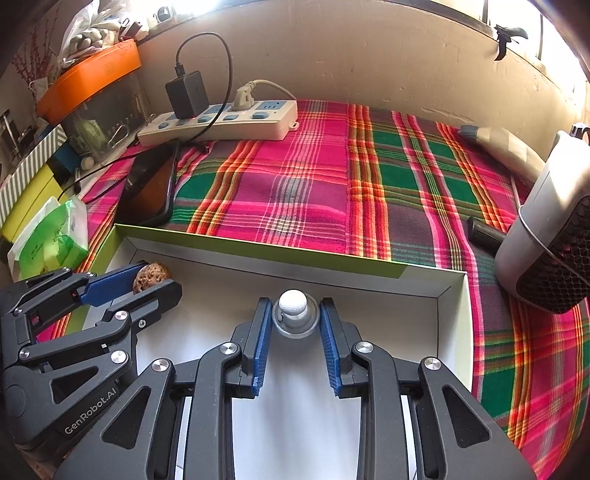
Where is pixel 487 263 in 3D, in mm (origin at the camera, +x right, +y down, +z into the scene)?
(158, 12, 135)

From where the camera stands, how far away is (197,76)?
22.8 cm

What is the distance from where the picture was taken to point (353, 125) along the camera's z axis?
10.12 inches

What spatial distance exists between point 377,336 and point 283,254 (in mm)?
70

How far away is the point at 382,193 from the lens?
18.1 centimetres

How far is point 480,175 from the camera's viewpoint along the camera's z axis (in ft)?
0.65

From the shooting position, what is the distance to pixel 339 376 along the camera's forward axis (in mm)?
69

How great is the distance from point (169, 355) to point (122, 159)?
34.4 centimetres

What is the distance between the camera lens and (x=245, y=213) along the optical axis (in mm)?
176

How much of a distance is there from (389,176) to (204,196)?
175mm

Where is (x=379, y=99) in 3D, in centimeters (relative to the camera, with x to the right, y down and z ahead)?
(14.6, -25.1, 30.6)

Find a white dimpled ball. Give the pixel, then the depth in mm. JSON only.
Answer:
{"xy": [292, 302], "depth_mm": 101}

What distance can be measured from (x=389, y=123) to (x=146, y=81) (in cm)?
49.1

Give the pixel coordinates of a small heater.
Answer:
(546, 243)

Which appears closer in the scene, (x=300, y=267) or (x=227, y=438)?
(x=227, y=438)

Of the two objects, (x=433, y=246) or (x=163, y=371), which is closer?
(x=163, y=371)

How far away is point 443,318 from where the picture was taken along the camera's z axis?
110mm

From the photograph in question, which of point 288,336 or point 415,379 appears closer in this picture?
point 415,379

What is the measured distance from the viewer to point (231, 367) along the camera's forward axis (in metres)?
0.07
